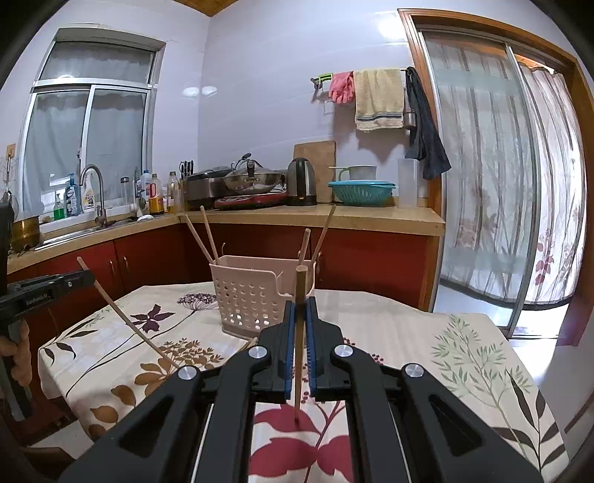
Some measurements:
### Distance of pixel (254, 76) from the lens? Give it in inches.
49.7 inches

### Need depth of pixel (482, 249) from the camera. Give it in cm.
104.1 centimetres

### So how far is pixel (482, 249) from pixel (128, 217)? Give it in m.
2.237 metres

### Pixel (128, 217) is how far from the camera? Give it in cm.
117.5 centimetres

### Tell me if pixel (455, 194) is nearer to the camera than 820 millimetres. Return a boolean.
false

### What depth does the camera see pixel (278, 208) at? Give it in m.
0.932 metres

